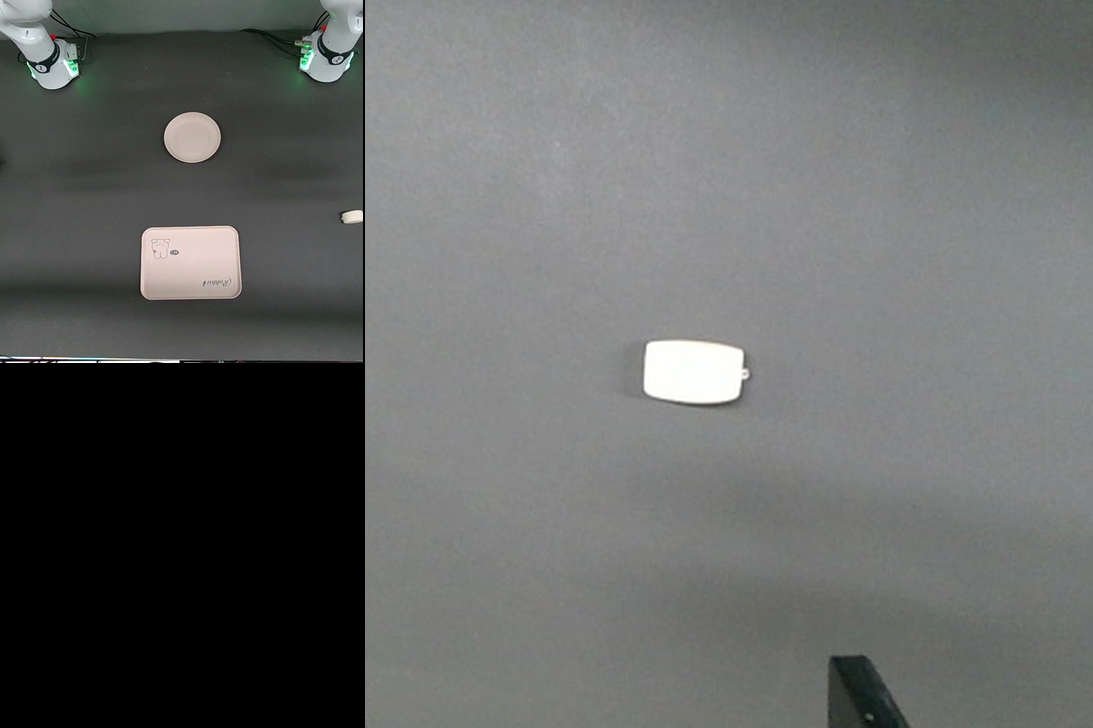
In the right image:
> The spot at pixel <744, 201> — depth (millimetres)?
Roughly 524 mm
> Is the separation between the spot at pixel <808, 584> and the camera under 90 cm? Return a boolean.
True
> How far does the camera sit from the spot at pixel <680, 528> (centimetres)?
Roughly 54.7 cm
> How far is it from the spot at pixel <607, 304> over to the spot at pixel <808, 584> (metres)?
Roughly 0.236 m
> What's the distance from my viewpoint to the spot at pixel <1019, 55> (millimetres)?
Roughly 521 mm
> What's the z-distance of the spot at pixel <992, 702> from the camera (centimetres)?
Roughly 57.1 cm
